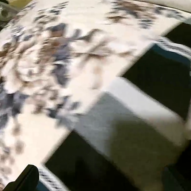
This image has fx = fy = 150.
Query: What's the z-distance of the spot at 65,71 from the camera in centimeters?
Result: 26
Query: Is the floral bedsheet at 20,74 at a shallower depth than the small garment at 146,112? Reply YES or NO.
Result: NO
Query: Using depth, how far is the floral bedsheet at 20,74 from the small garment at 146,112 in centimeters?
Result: 26
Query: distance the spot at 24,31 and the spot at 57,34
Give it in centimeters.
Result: 15
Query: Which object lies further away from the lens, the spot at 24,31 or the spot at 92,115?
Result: spot at 24,31
